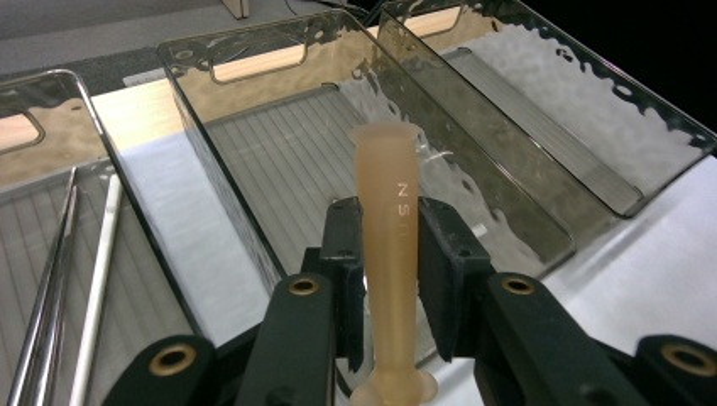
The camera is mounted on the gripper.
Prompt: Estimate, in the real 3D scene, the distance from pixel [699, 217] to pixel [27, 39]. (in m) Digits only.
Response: 1.870

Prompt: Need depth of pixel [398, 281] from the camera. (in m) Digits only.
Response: 0.084

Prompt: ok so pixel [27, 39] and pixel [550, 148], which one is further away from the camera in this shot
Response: pixel [27, 39]

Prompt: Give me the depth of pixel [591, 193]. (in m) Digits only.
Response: 0.232

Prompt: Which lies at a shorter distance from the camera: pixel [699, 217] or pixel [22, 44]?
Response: pixel [699, 217]

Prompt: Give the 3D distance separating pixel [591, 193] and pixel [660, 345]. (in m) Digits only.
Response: 0.202

